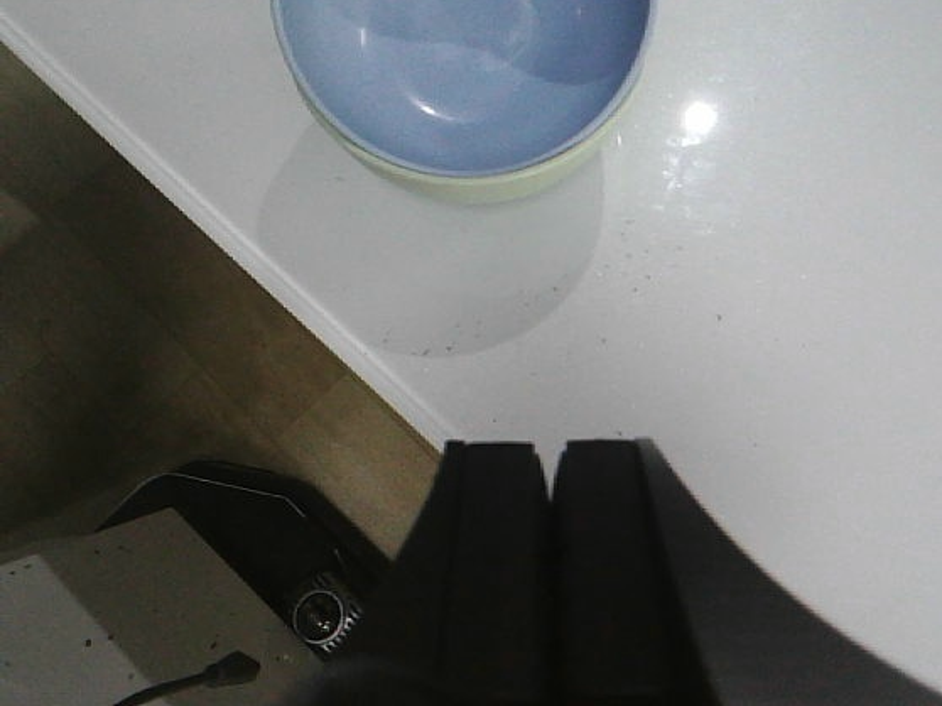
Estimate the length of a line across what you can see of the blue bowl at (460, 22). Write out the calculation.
Actual size ≈ 12.7 cm
Opposite edges: (281, 40), (642, 40)
Size in the image = 642 - 281 = 361 px
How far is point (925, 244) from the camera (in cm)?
34.5
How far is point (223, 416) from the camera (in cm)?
110.9
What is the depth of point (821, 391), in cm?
32.3
